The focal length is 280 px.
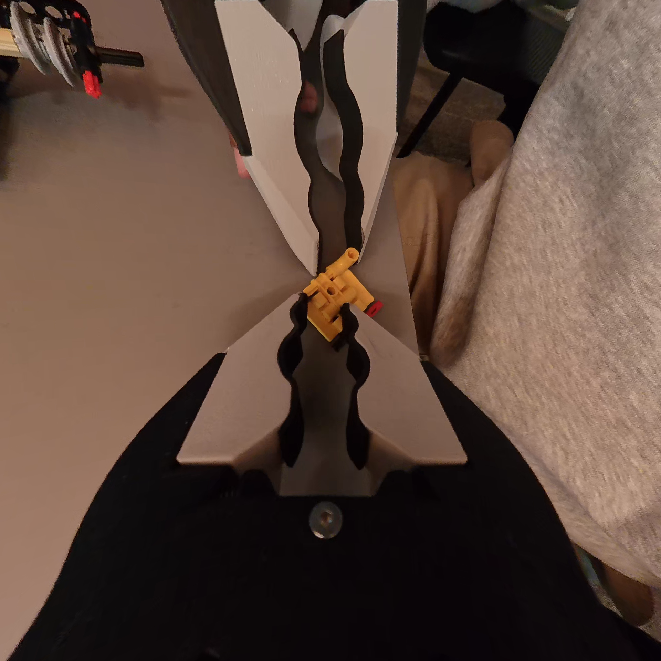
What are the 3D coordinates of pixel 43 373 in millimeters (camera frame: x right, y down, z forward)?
(-116, 17, 112)

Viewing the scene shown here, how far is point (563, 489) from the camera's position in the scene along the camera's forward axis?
14.7cm

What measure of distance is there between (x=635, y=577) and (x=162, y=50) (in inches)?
15.40

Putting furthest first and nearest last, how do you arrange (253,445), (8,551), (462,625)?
(8,551), (253,445), (462,625)

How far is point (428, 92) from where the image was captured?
133.9 cm

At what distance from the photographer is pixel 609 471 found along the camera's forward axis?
5.23 inches

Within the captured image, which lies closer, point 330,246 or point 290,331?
point 290,331

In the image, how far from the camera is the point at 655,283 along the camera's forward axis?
0.406ft

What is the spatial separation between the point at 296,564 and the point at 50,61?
0.186m

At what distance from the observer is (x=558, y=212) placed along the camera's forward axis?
0.153m

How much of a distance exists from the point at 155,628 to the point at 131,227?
0.495 feet

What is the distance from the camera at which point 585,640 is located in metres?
0.039

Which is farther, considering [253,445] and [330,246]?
[330,246]

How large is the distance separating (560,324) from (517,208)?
7.1 centimetres

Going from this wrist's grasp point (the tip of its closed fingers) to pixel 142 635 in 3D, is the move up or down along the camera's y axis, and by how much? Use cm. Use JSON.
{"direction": "down", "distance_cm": 5.6}

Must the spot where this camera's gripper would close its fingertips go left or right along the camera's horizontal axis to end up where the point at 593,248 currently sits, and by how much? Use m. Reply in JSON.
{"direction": "right", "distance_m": 0.136}

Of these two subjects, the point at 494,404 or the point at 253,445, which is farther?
the point at 494,404

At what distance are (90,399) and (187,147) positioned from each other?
0.447 ft

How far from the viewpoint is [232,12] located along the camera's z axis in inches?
3.36

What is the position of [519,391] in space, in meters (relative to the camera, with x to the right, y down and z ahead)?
(0.098, 0.032, 0.144)

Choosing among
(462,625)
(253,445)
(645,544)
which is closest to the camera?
(462,625)

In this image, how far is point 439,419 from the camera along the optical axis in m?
0.074

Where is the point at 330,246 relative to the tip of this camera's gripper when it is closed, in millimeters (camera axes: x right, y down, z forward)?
(0, -36, 13)

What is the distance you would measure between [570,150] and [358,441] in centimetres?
19.0

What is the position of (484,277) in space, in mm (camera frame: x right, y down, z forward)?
(90, -30, 161)

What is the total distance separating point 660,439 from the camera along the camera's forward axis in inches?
4.93

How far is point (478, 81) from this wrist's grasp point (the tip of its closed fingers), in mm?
269
